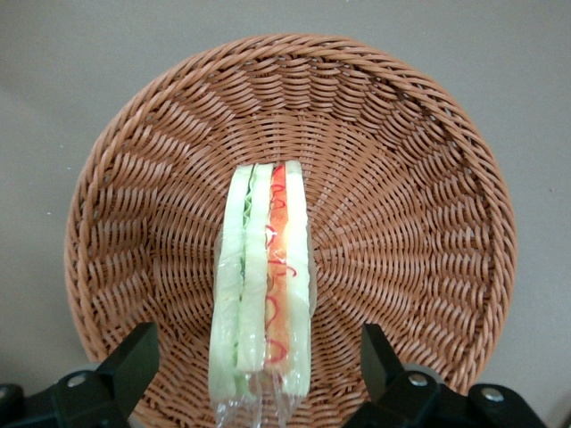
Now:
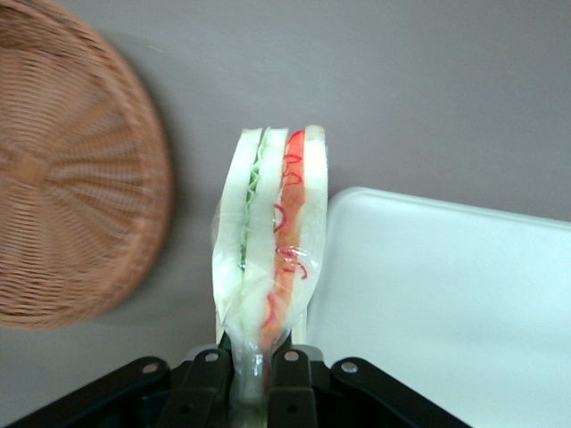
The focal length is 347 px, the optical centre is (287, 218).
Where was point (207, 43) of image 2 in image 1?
[534, 195]
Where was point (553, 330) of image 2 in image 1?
out of view
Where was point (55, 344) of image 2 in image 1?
out of view
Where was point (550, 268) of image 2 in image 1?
out of view
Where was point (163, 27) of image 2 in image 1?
[499, 162]
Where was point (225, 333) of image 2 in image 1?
on the gripper
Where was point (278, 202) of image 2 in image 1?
moved
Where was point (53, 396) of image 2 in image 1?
out of view
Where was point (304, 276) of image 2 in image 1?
moved
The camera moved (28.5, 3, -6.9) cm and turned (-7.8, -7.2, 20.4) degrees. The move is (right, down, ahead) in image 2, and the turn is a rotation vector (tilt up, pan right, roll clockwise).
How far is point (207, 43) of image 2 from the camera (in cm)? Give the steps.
In image 1: (534, 195)
Lens distortion: small
Corrected for the turn = (534, 195) rotated by (7.8, 7.2, -20.4) degrees = (580, 36)
Disparity in x = 580 - 207 = 373 px
Pixels from centre = 580 - 287 = 293 px
Depth = (focal length * move right - pixels from centre * move ahead) / disparity = (347 * 28.5 - 293 * (-6.9)) / 373 = (9889.5 - (-2021.7)) / 373 = 11911.2 / 373 = 31.9 cm
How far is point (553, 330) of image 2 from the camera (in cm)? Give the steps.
In image 1: out of view, so can't triangulate
Depth by eye ~ 36.7 cm
